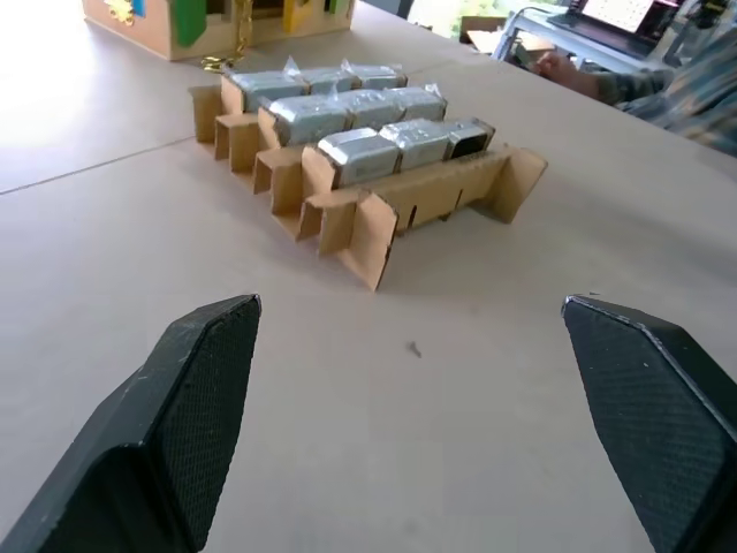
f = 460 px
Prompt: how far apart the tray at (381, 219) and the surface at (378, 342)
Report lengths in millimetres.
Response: 58 mm.

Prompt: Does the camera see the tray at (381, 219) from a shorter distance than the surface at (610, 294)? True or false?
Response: True.

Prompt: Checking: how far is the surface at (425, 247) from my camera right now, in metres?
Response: 0.271 m.

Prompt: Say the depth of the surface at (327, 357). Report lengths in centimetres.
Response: 19.2 cm.

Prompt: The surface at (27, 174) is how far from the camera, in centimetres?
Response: 22.7 cm.

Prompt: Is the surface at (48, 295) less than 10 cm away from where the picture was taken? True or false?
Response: False.

